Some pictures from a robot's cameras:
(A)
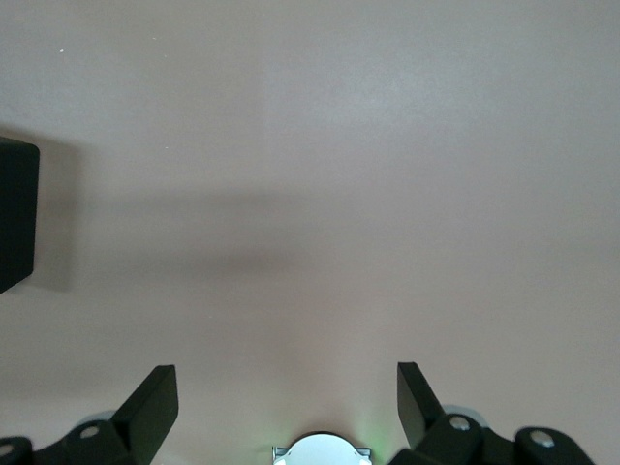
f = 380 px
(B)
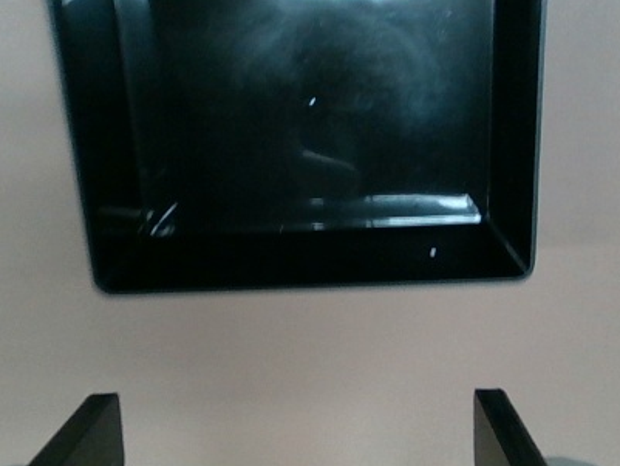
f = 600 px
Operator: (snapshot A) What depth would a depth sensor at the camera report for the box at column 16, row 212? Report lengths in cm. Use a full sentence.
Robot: The box at column 16, row 212 is at a depth of 54.2cm.
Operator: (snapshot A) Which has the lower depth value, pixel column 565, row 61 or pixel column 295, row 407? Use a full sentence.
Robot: Of pixel column 565, row 61 and pixel column 295, row 407, the one in front from the camera's view is pixel column 565, row 61.
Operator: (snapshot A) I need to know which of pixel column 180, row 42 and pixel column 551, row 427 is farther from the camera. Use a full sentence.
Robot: Of pixel column 180, row 42 and pixel column 551, row 427, the camera is farther from pixel column 551, row 427.
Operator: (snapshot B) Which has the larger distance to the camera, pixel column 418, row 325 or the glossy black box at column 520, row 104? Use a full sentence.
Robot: Of the two, pixel column 418, row 325 and the glossy black box at column 520, row 104, the farther is pixel column 418, row 325.
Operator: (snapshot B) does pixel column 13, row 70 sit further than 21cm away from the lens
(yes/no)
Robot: yes
